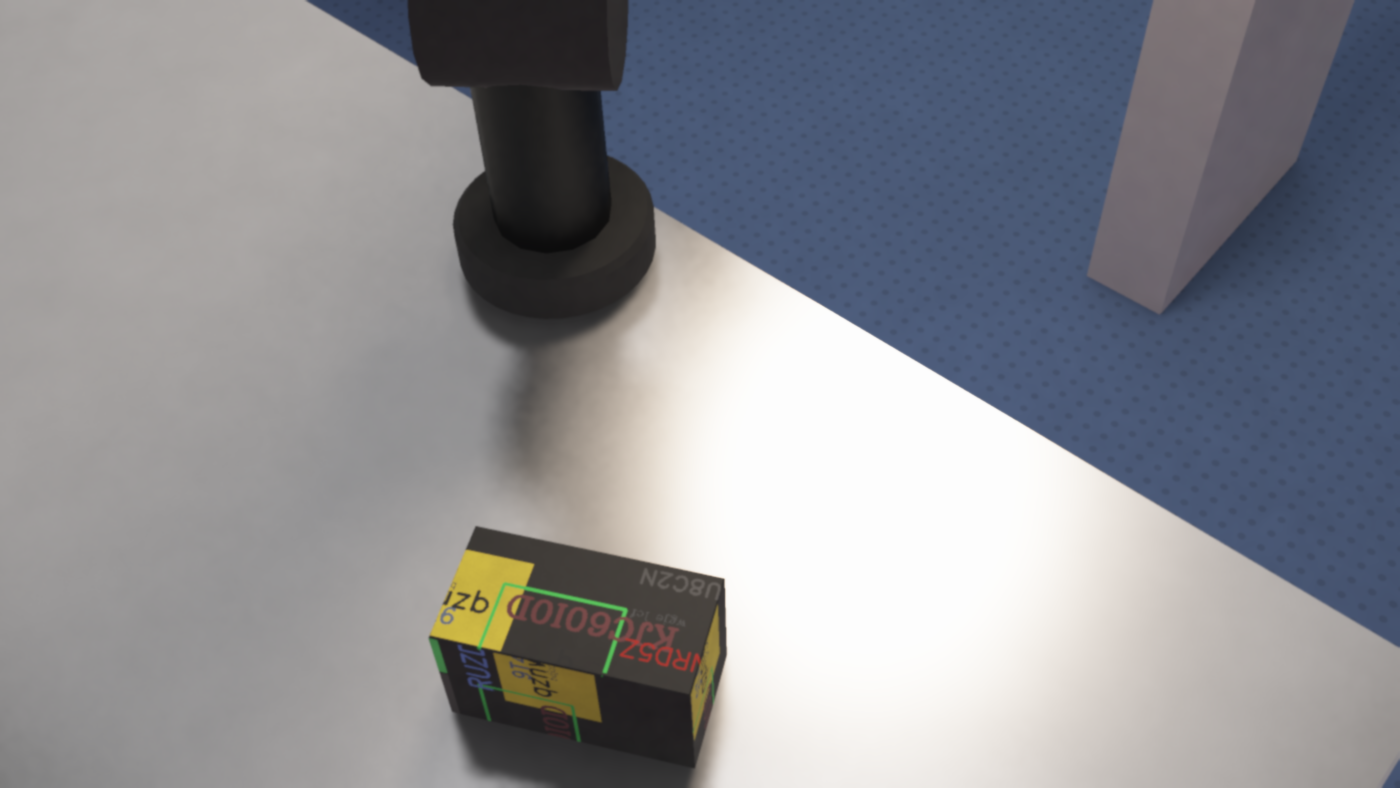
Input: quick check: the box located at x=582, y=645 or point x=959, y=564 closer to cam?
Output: the box located at x=582, y=645
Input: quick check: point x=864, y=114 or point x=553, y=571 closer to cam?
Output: point x=553, y=571
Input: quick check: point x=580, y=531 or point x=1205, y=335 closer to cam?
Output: point x=580, y=531
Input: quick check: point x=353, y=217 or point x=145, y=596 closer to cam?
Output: point x=145, y=596
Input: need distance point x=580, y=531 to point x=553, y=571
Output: ~10.8 cm
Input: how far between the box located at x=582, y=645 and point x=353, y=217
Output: ~41.8 cm
